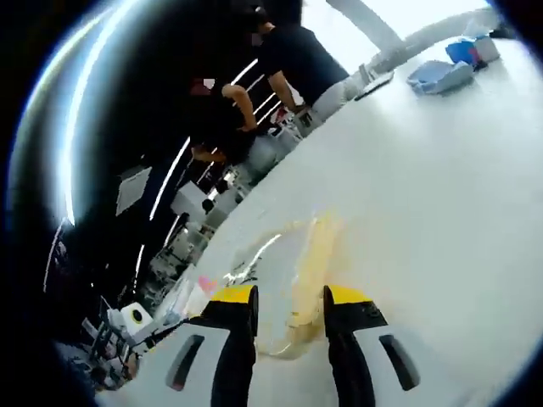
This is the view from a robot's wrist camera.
- i need the depth for the spot at pixel 386,124
(Unit: mm) Digits only.
= 297
- i need the depth for the spot at pixel 321,268
(Unit: mm) Digits only.
= 177
- i need the depth for the spot at pixel 263,165
(Unit: mm) Digits only.
= 1184
- i need the depth for the spot at pixel 338,326
(Unit: mm) Digits only.
= 63
- i need the depth for the spot at pixel 301,113
(Unit: mm) Digits only.
= 1093
